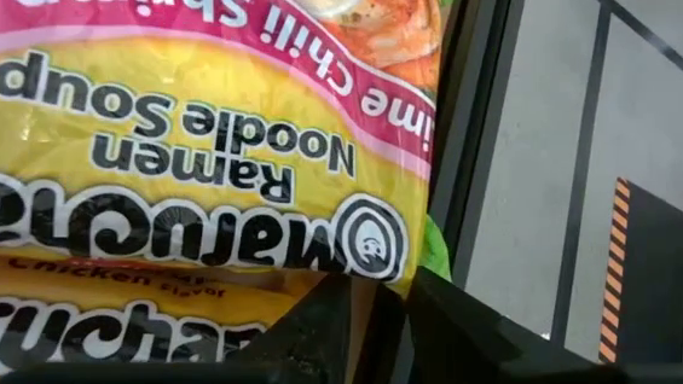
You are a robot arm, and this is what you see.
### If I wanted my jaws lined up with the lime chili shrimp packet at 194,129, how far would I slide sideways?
Left by 4 cm.

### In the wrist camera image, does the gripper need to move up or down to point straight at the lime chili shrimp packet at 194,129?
Up.

